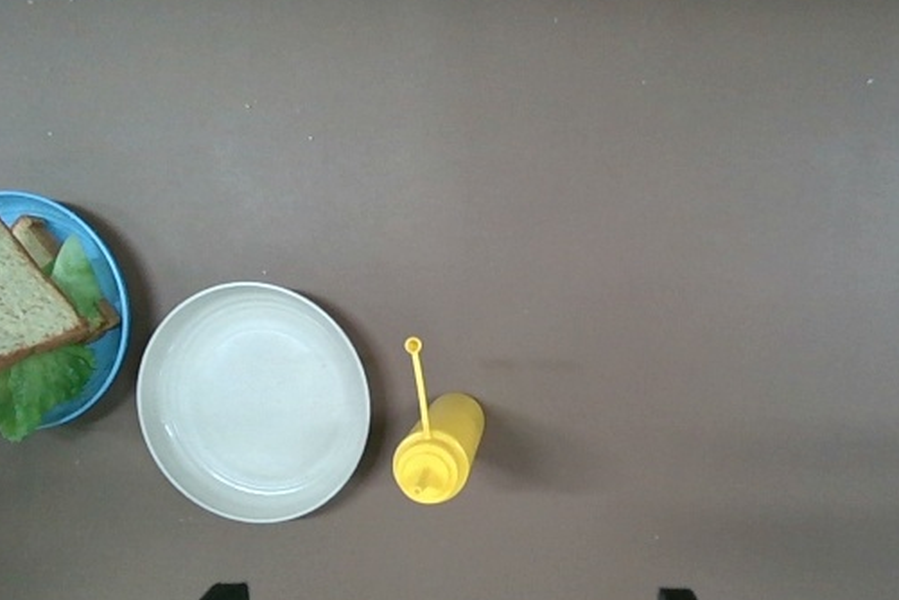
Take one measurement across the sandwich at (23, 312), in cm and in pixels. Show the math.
Physical size ≈ 18.2 cm
Endpoints: (23, 218), (23, 437)
Apparent size = 437 - 218 = 219 px
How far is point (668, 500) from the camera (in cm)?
56.1
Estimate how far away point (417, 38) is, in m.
0.542
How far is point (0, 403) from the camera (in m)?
0.573
